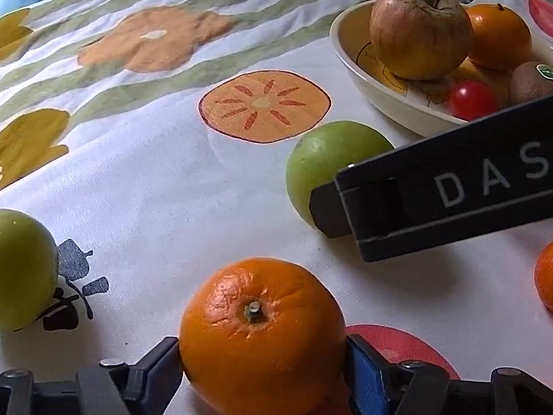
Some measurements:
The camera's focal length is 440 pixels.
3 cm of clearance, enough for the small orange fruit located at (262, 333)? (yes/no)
no
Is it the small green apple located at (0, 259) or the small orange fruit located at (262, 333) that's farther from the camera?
The small green apple sits farther back.
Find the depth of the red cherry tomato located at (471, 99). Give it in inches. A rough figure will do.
9 in.
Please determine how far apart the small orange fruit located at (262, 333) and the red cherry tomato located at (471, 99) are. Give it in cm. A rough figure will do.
20 cm or so.
